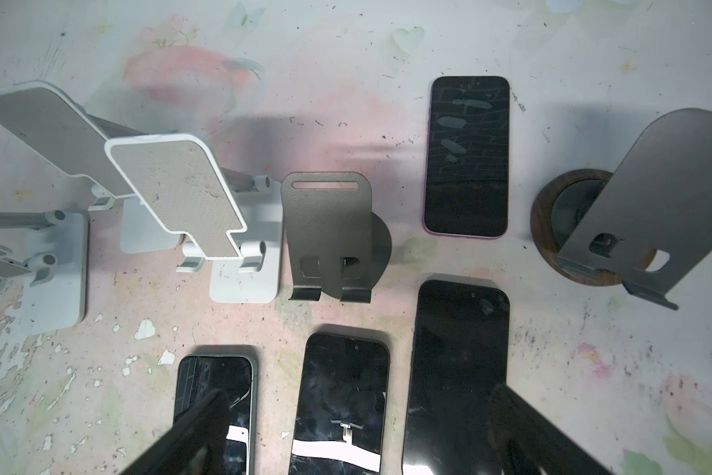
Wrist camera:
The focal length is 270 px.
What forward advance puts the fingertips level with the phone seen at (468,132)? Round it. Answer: 20 cm
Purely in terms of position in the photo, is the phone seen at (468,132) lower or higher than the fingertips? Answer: higher
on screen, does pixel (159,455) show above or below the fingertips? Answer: below
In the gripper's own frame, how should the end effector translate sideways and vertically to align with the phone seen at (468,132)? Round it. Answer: right 11 cm, up 7 cm
